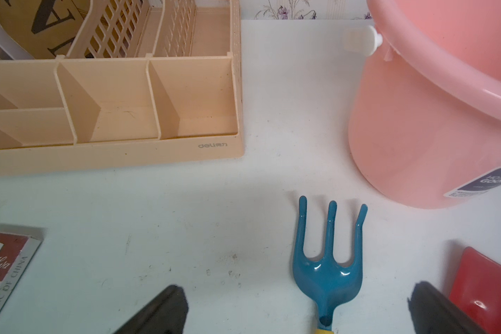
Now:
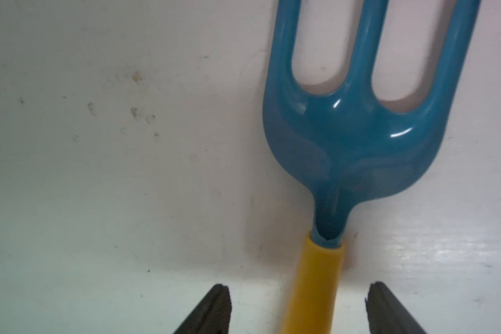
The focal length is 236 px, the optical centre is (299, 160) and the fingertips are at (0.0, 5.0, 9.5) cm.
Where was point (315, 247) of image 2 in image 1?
[321, 330]
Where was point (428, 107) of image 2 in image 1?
[354, 264]
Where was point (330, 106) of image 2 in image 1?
[318, 265]
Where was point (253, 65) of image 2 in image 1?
[286, 250]
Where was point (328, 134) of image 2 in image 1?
[319, 277]
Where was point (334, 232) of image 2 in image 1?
[328, 322]
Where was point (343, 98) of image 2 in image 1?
[323, 262]
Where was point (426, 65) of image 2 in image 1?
[350, 249]
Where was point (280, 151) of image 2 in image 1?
[301, 286]
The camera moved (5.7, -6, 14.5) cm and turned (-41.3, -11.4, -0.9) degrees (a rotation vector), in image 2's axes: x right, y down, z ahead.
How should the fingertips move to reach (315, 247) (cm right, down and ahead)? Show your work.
In image 1: (321, 330)
Lens distortion: small, but non-square pixels can throw off triangulation
Depth ≈ 9.2 cm
Right of the camera ≈ 0.6 cm
Down from the camera ≈ 3.2 cm
From the fingertips = (right, down, depth) - fingertips = (0.6, 3.2, 9.2) - (0.0, 5.0, 9.5) = (0.6, -1.8, -0.3) cm
Would closing now pinch that exact spot? no
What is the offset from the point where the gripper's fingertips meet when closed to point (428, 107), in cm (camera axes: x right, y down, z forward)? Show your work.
In image 1: (354, 264)
Lens distortion: small, but non-square pixels can throw off triangulation
Depth ≈ 8.8 cm
Right of the camera = (x - centre x) × depth / focal length = (428 - 299) × 8.8 / 236 = 4.8 cm
Down from the camera = (y - centre y) × depth / focal length = (107 - 160) × 8.8 / 236 = -2.0 cm
From the fingertips = (right, down, depth) - fingertips = (4.8, -2.0, 8.8) - (0.0, 5.0, 9.5) = (4.8, -7.0, -0.7) cm
Would closing now pinch that exact spot? no
